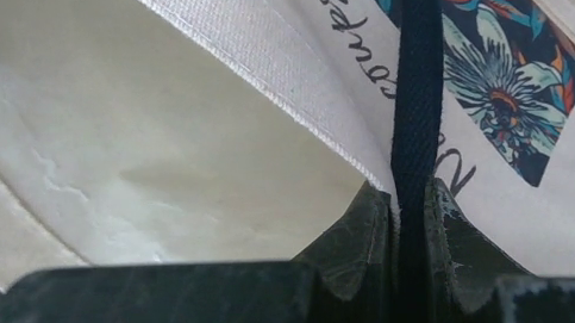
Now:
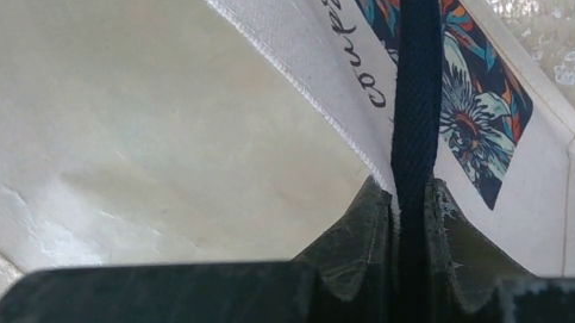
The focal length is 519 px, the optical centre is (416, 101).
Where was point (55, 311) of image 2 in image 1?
on the gripper
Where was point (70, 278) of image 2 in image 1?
on the gripper
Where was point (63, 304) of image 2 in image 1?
on the gripper
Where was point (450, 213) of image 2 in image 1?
on the gripper
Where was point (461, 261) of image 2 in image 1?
on the gripper
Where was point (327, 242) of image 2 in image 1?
on the gripper
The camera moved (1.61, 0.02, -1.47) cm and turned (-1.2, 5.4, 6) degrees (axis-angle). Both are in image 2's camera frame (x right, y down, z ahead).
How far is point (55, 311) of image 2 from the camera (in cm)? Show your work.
Match in image 1: it moves with the camera, so can't triangulate
Depth ≈ 3.3 cm
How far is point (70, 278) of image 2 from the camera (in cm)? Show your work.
Match in image 1: it moves with the camera, so can't triangulate
Depth ≈ 3.5 cm
